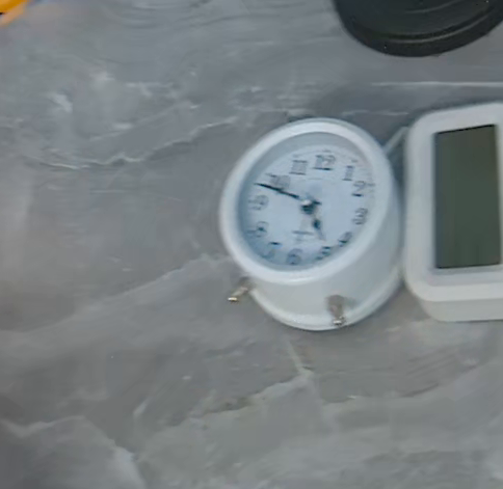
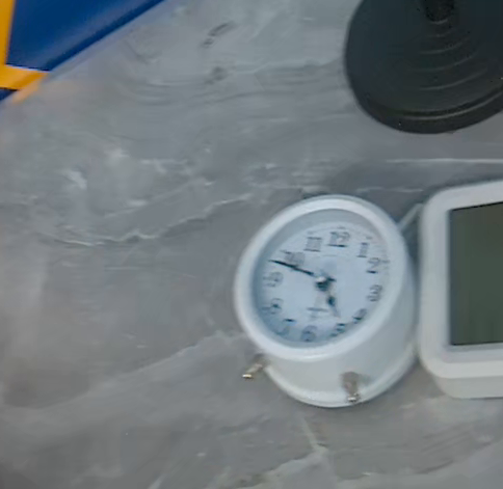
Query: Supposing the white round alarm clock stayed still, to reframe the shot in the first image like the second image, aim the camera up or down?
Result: Up.
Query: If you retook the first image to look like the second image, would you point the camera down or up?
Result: Up.
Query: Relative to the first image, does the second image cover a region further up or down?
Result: Up.
